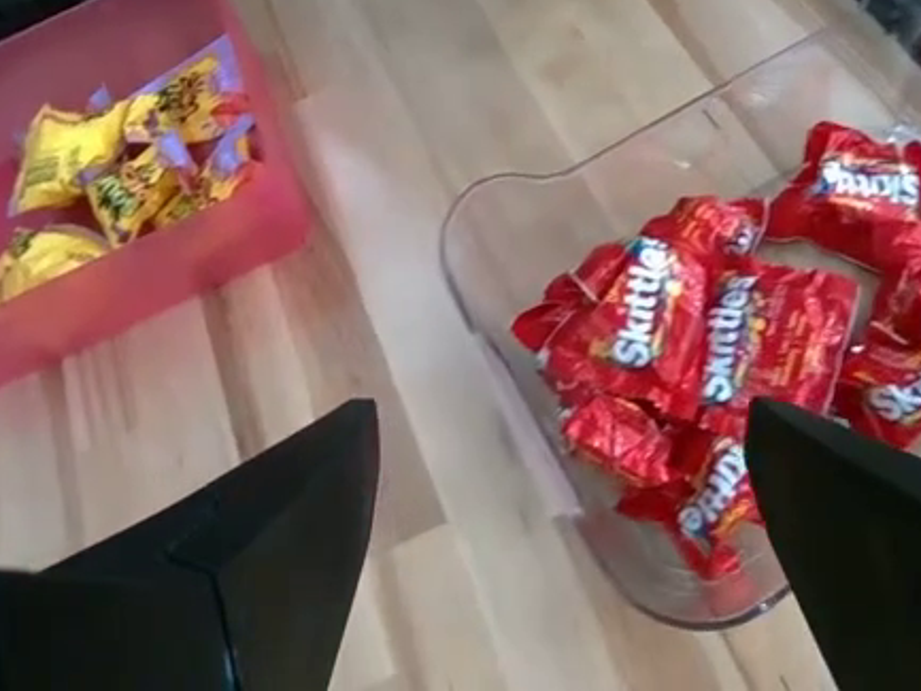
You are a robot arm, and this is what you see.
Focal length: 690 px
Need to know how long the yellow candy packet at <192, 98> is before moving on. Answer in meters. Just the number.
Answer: 0.073
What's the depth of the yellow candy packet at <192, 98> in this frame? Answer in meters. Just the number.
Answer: 0.423
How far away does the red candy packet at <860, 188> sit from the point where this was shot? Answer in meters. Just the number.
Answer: 0.316
